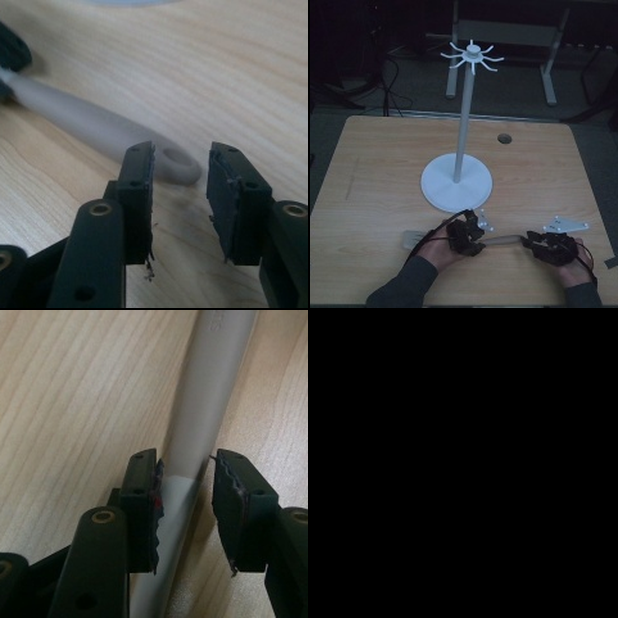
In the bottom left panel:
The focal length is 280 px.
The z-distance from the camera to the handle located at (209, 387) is 3.9 inches.
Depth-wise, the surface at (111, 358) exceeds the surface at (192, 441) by 1.5 inches.
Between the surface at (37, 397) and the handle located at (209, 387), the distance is 3.1 inches.
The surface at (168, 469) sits 3.7 inches from the camera.
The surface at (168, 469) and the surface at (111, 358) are 2.7 inches apart.
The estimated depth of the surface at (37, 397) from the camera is 5.1 inches.
